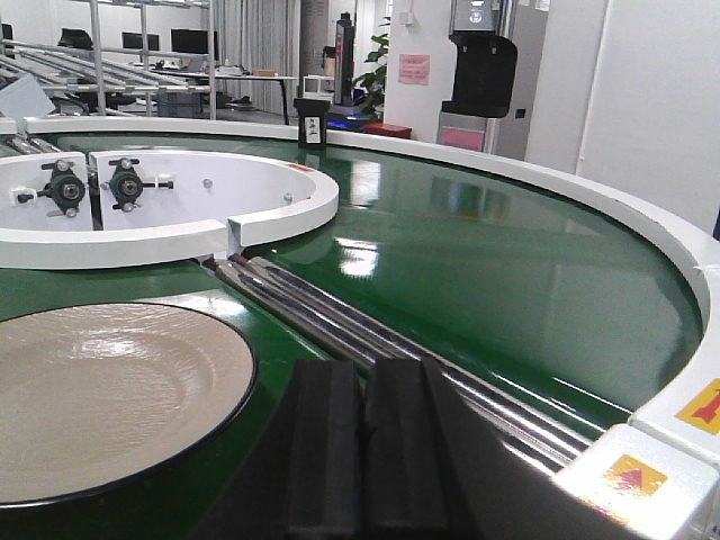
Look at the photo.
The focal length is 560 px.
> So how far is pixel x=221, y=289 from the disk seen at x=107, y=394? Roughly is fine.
approximately 23 cm
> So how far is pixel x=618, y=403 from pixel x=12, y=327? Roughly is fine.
approximately 46 cm
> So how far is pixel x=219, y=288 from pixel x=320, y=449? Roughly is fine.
approximately 53 cm
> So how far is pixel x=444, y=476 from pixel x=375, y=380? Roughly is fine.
approximately 3 cm
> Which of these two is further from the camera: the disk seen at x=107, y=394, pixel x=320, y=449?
the disk seen at x=107, y=394
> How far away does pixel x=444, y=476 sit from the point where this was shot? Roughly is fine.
approximately 8 cm
